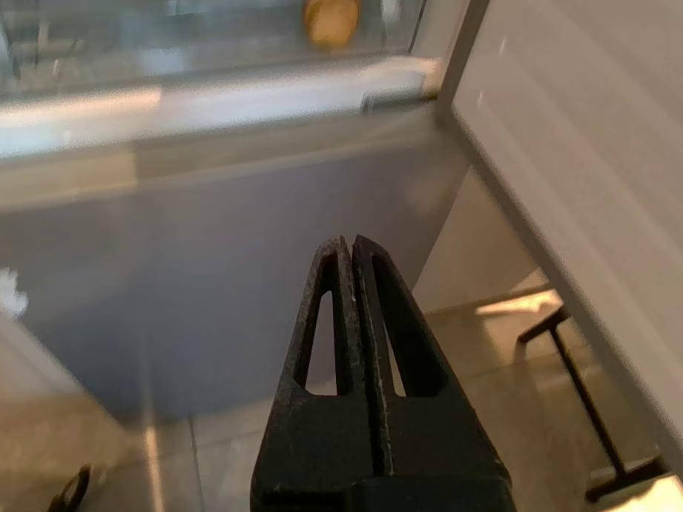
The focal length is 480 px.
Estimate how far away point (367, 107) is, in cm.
58.4
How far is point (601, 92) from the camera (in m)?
0.344
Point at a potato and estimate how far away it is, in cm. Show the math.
Location: (331, 20)
Endpoints: (304, 24), (357, 24)
Apparent size = 357 - 304 = 53 px
True size ≈ 5.9 cm
Distance from the camera = focal length · true size / apparent size = 480 · 5.9 / 53 = 53.4 cm
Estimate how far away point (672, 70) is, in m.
0.294
